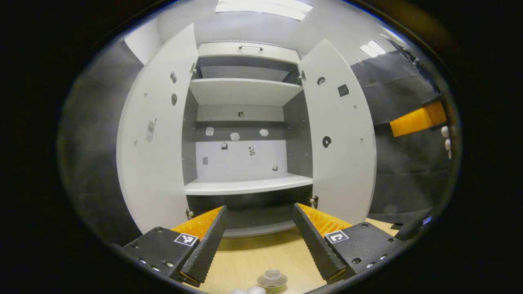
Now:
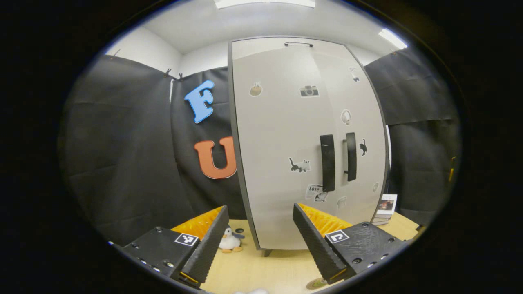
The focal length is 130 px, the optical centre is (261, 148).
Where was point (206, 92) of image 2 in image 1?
hidden
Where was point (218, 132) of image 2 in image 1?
hidden
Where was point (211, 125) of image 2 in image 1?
hidden
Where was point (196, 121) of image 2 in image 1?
hidden
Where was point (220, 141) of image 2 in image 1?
hidden
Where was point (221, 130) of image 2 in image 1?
hidden
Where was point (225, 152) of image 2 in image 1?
hidden
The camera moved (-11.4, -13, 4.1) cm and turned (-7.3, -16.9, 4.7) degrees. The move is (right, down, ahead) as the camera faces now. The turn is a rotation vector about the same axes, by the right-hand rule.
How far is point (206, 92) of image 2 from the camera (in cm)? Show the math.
Same point in image 1: hidden, so can't triangulate
Depth by eye ≈ 82.0 cm
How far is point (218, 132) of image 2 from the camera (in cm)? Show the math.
Same point in image 1: hidden, so can't triangulate
Depth by eye ≈ 86.8 cm
